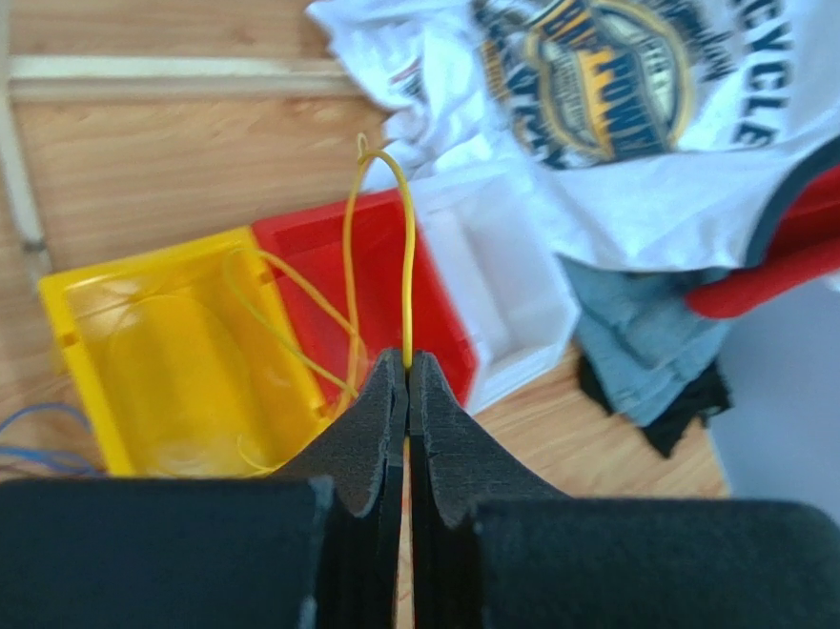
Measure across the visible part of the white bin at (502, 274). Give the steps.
Physical span ≈ 17.8 cm
Edge pixels: (474, 173), (528, 381)
Span in pixels = √((528 − 474)² + (381 − 173)²) = 215 px
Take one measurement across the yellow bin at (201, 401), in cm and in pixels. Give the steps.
Physical span ≈ 11.8 cm
Edge pixels: (83, 403), (287, 320)
Span in pixels = √((287 − 83)² + (403 − 320)²) = 220 px
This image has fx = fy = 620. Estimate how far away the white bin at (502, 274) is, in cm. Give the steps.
Distance from the camera = focal length × physical span / span in pixels = 620 × 17.8 / 215 = 51.3 cm
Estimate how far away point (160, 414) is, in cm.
39.4
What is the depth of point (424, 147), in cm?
53.9
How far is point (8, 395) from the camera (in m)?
0.357
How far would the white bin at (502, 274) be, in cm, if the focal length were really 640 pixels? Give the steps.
Distance from the camera = focal length × physical span / span in pixels = 640 × 17.8 / 215 = 53.0 cm
